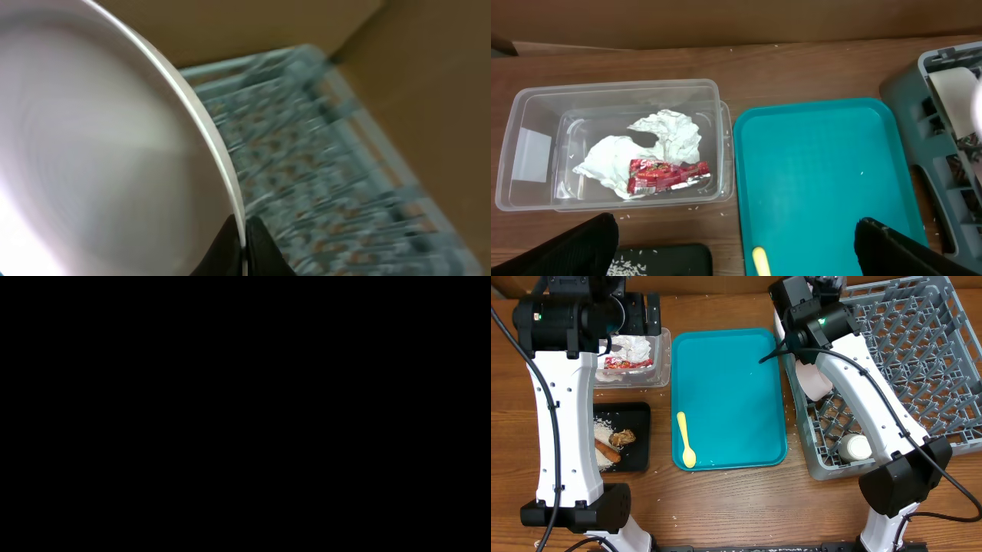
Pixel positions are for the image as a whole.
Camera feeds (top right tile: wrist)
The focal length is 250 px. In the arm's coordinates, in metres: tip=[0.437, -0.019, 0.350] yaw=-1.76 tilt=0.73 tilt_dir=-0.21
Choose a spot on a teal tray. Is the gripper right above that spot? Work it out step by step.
Teal tray: at (821, 176)
Going straight down, the gripper lands at: (733, 213)
Offset right in the image ≈ 0.159 m
Offset up in the image ≈ 0.064 m
Image right, in the arm's axes = (cos(yaw), sin(yaw)) = (cos(-1.76), sin(-1.76)) = (-0.188, -0.982)
Image up, in the arm's axes = (-sin(yaw), cos(yaw)) = (0.982, -0.188)
Move = offset right × image right + offset up × image up = 0.159 × (-0.188, -0.982) + 0.064 × (0.982, -0.188) = (0.033, -0.168) m
Target = tip + move = (0.437, -0.019) + (0.033, -0.168) = (0.470, -0.187) m
Length of the move = √(0.033² + (-0.168)²) = 0.171 m
Lined up (within 0.02 m)? 0.171 ≥ 0.02, so no
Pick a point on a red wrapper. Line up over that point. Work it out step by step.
Red wrapper: at (667, 175)
Going straight down, the gripper lands at: (733, 213)
Offset right in the image ≈ -0.109 m
Offset up in the image ≈ 0.060 m
Image right, in the arm's axes = (cos(yaw), sin(yaw)) = (cos(-1.76), sin(-1.76)) = (-0.188, -0.982)
Image up, in the arm's axes = (-sin(yaw), cos(yaw)) = (0.982, -0.188)
Move = offset right × image right + offset up × image up = -0.109 × (-0.188, -0.982) + 0.060 × (0.982, -0.188) = (0.079, 0.096) m
Target = tip + move = (0.437, -0.019) + (0.079, 0.096) = (0.516, 0.077) m
Length of the move = √(0.079² + 0.096²) = 0.124 m
Already lined up (within 0.02 m)? 0.124 ≥ 0.02, so no
